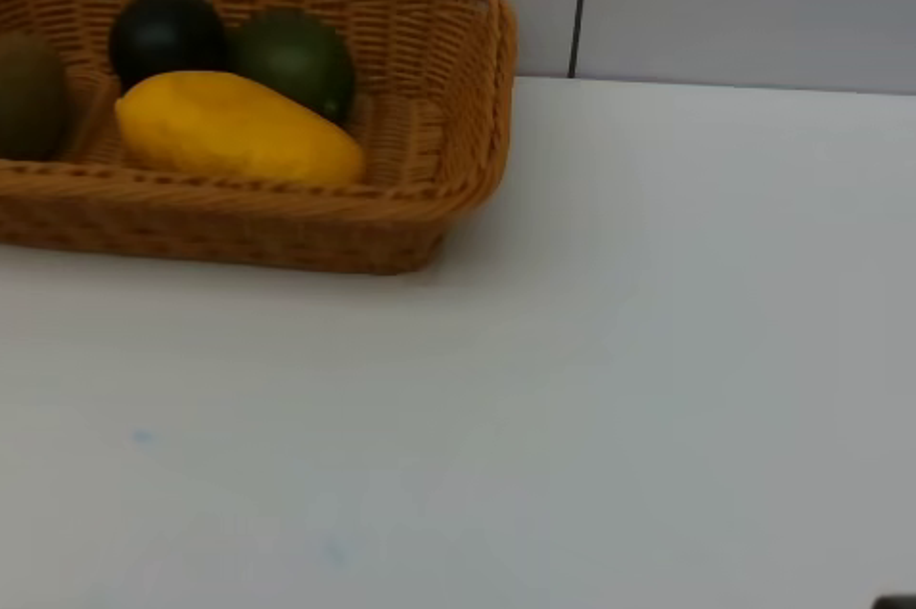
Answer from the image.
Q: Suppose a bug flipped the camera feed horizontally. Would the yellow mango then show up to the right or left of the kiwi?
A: left
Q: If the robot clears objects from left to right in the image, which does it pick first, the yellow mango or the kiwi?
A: the kiwi
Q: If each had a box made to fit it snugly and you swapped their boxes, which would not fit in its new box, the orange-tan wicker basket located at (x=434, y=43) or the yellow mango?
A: the orange-tan wicker basket
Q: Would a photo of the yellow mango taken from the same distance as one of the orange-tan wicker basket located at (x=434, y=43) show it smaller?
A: yes
